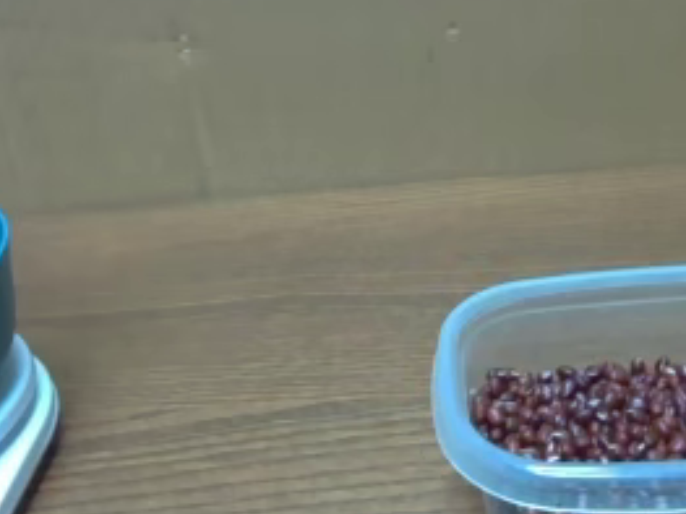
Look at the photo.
Between the surface at (116, 403) and the surface at (577, 363), how far is it (inches)?
Answer:
That's roughly 9.1 inches.
Compare the depth of the surface at (447, 61) and the surface at (577, 363). Which is farther?
Answer:
My answer is the surface at (447, 61).
What depth would a depth sensor at the camera report for the surface at (116, 403) (inches)?
Answer:
Somewhere near 17.2 inches.
